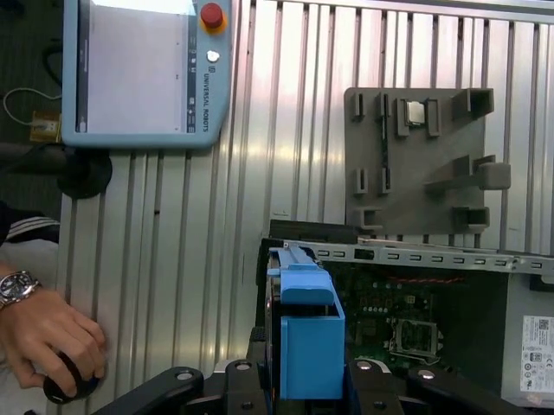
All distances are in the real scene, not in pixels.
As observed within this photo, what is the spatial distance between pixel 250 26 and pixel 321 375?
20.82 inches

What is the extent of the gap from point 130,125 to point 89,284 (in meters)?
0.235

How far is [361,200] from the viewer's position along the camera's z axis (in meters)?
0.501

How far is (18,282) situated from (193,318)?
0.239 meters

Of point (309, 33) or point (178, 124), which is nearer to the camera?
point (178, 124)

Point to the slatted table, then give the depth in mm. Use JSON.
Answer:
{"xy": [174, 225], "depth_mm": 500}

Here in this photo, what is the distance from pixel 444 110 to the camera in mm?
509

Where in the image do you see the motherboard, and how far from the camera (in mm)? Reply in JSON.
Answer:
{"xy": [389, 315], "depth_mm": 486}

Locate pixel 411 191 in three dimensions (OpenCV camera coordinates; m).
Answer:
(0.201, -0.029, 0.505)

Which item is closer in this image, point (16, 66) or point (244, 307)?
point (244, 307)

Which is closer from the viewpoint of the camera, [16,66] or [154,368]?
[154,368]

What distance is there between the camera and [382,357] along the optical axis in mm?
484

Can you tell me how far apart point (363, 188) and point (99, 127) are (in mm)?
373

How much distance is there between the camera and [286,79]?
1.677ft

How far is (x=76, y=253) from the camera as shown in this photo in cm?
49.4

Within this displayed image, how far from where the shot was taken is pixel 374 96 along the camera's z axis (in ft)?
1.655

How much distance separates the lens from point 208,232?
19.75 inches

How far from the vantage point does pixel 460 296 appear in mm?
434

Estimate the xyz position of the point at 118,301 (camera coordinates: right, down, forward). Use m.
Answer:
(-0.227, 0.130, 0.494)
